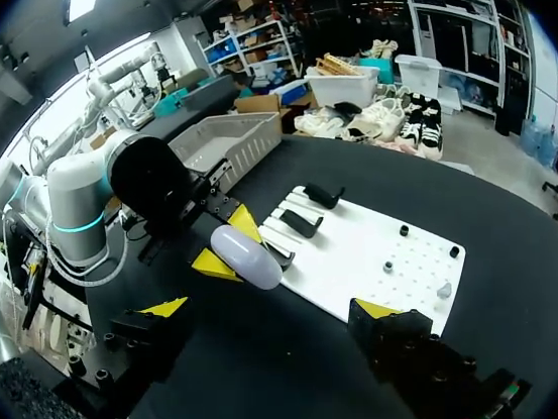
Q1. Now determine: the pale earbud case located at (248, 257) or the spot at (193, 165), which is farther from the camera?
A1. Between the pale earbud case located at (248, 257) and the spot at (193, 165), the object deeper in the scene is the spot at (193, 165).

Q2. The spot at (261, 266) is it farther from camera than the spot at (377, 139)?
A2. no

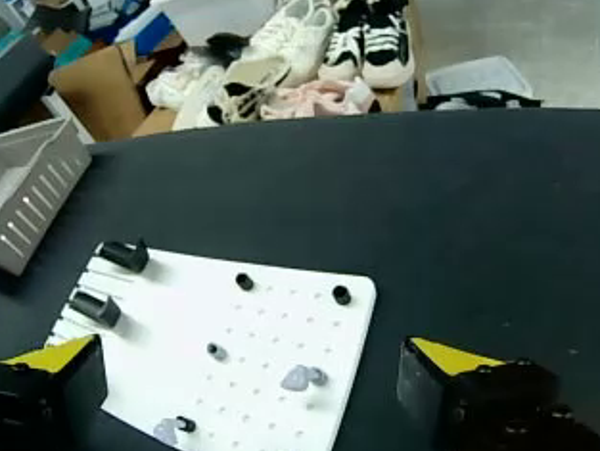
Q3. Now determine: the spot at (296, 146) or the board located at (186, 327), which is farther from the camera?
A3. Between the spot at (296, 146) and the board located at (186, 327), the object deeper in the scene is the spot at (296, 146).

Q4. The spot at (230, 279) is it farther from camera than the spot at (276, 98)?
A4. no

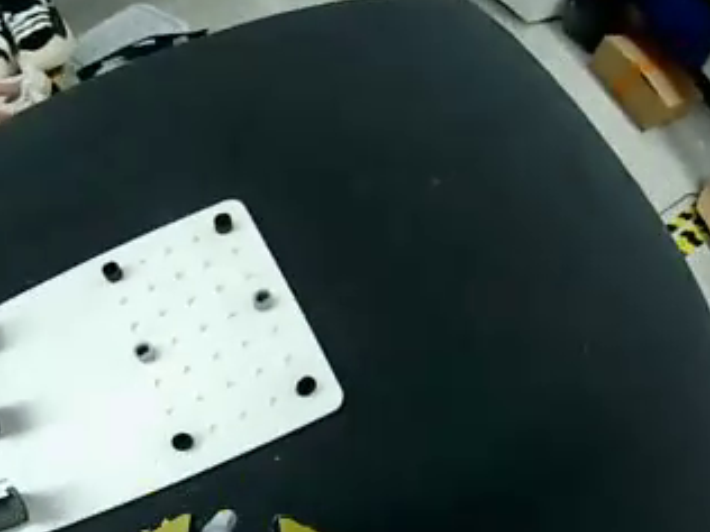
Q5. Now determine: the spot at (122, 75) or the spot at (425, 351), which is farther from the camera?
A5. Between the spot at (122, 75) and the spot at (425, 351), the object deeper in the scene is the spot at (122, 75).

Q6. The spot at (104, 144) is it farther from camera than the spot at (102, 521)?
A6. yes

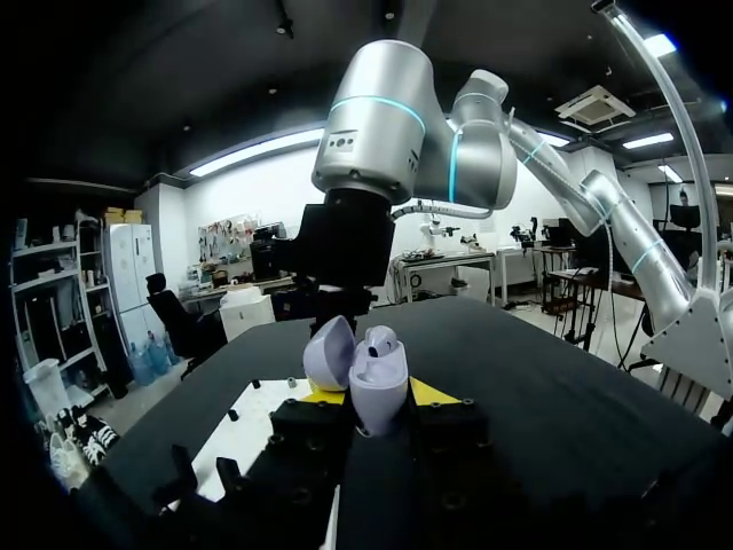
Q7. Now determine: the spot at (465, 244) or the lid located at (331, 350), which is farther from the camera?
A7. Between the spot at (465, 244) and the lid located at (331, 350), the object deeper in the scene is the spot at (465, 244).

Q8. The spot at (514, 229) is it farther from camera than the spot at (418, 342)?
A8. yes

